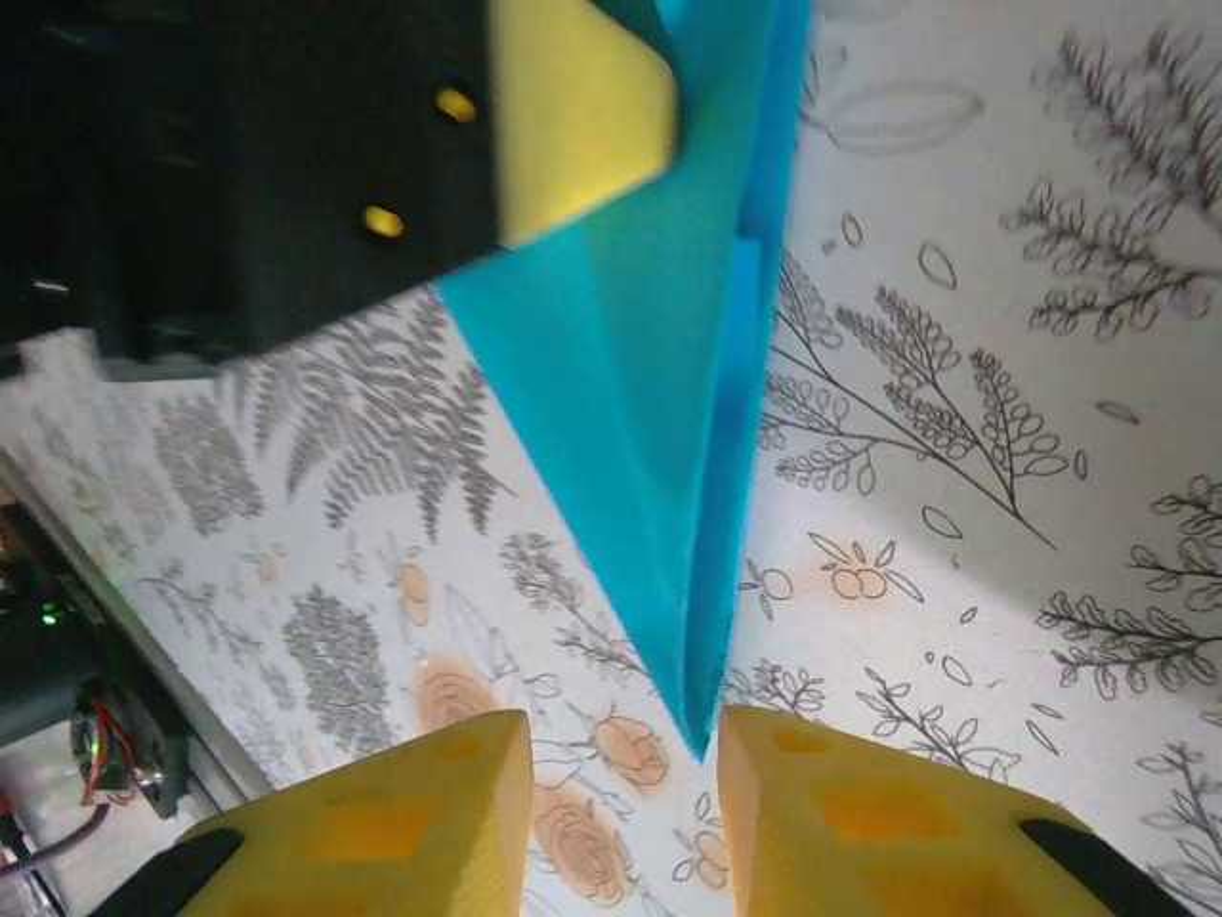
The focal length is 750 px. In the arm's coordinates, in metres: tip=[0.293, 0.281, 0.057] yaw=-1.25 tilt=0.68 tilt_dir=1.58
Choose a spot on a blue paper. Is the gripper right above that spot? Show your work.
Blue paper: pixel (617, 335)
Going straight down, the gripper lands at: (787, 608)
Error right in the image ≈ -0.032 m
Error up in the image ≈ 0.046 m
Image right, in the arm's axes = (cos(yaw), sin(yaw)) = (cos(-1.25), sin(-1.25)) = (0.315, -0.949)
Image up, in the arm's axes = (-sin(yaw), cos(yaw)) = (0.949, 0.315)
Move = error right × image right + error up × image up = -0.032 × (0.315, -0.949) + 0.046 × (0.949, 0.315) = (0.034, 0.045) m
Target = tip + move = (0.293, 0.281) + (0.034, 0.045) = (0.327, 0.326) m
Distance to move = √(0.034² + 0.045²) = 0.056 m
Lined up (within 0.02 m)? 0.056 ≥ 0.02, so no
